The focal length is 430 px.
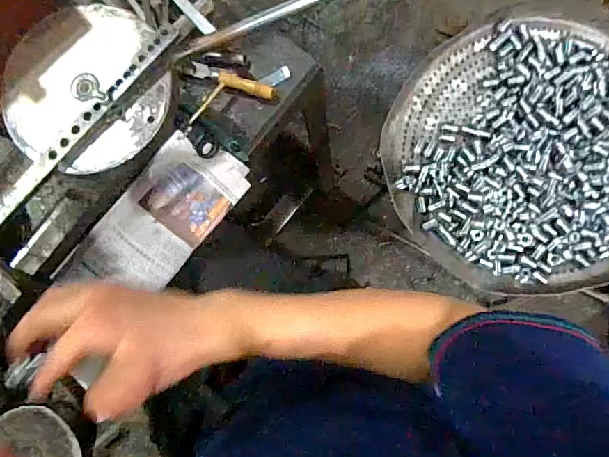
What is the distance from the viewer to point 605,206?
0.568 meters

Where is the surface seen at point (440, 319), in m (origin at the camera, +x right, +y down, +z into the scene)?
(0.102, 0.069, 0.323)

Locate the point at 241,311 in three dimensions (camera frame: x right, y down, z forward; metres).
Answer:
(-0.044, 0.058, 0.299)

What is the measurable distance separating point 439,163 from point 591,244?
22.2 cm

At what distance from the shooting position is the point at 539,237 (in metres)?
0.572

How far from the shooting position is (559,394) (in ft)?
0.913

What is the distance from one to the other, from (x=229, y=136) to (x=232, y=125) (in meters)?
0.017

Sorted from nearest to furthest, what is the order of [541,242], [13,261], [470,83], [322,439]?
[322,439]
[13,261]
[541,242]
[470,83]

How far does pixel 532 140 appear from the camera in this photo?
1.967 feet

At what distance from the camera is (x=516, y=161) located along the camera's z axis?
0.597 meters

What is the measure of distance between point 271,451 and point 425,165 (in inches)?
17.01

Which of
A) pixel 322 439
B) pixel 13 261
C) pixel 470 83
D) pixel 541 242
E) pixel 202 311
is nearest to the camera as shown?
pixel 202 311

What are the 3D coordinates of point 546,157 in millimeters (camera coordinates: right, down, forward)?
(327, -95, 594)

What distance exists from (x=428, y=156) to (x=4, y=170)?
54.7 cm

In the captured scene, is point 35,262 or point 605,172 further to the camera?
point 605,172

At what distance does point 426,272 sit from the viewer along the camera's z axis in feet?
1.979

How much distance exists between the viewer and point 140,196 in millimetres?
565

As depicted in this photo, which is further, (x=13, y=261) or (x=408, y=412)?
(x=13, y=261)

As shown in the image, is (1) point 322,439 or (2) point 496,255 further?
(2) point 496,255

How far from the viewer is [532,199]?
58.3 centimetres

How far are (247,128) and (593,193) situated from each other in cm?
46.3

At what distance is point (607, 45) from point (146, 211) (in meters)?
0.662

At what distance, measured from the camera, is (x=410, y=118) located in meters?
0.638
